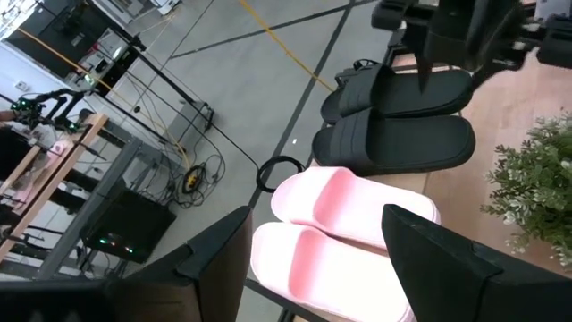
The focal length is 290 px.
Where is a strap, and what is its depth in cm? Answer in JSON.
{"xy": [356, 99], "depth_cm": 47.2}
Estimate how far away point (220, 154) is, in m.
2.543
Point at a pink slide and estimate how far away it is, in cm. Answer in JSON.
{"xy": [326, 199], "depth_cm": 39.9}
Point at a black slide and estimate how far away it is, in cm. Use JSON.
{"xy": [370, 144], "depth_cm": 44.0}
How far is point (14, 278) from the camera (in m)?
1.919
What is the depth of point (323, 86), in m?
2.235
